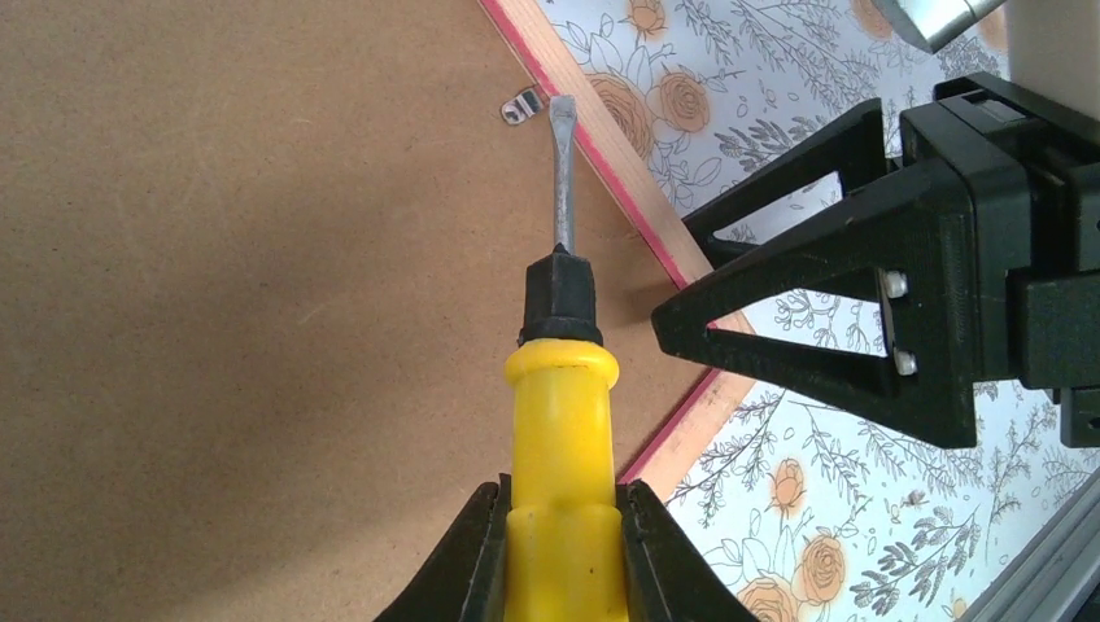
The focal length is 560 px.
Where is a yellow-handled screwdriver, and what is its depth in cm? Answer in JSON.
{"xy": [563, 560], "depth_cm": 7.2}
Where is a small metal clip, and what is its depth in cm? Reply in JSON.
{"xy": [524, 104], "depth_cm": 18.0}
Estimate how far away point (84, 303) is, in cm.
12.0
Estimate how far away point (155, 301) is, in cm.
12.5
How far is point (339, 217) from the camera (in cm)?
14.7
